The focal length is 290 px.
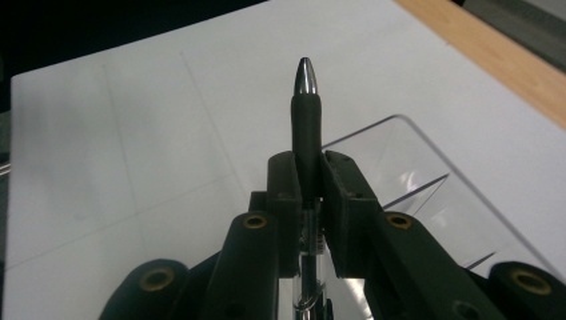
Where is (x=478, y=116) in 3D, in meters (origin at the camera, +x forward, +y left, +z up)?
(0.291, -0.199, 0.045)

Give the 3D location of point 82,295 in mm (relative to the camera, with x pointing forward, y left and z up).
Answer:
(219, 152, -103)

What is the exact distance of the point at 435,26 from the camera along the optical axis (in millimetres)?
405

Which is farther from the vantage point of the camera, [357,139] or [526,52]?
[526,52]

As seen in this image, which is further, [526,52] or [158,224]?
[526,52]

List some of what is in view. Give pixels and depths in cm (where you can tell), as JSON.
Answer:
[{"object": "clear plastic tray", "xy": [429, 175]}, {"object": "pen", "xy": [305, 112], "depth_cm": 9.9}]

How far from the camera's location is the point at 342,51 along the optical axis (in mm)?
354

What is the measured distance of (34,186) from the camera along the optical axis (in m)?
0.272

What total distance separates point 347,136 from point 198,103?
165mm

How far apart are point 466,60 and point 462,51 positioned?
50 millimetres

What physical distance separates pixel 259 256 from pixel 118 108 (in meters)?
0.323

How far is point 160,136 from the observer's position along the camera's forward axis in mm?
297

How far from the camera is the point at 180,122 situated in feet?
1.002

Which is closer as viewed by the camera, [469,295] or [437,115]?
[469,295]

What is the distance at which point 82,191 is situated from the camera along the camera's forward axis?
0.267m

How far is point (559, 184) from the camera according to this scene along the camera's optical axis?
24.8cm

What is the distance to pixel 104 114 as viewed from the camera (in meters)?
0.317

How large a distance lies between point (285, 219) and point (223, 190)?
0.190 m
